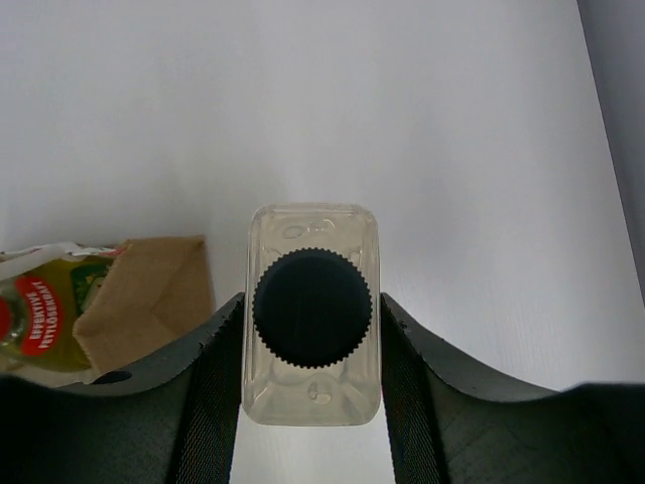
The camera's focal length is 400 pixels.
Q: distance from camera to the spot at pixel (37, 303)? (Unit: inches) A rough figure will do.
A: 10 inches
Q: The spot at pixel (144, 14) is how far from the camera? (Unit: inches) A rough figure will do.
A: 17 inches
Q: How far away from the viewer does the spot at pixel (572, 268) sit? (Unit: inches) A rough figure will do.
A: 16 inches
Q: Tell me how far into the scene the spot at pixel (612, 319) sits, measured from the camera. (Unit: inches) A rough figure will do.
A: 16 inches
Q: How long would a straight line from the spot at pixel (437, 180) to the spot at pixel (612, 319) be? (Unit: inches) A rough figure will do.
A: 9 inches
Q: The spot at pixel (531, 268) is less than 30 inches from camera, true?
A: Yes
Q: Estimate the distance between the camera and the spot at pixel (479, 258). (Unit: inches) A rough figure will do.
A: 16 inches
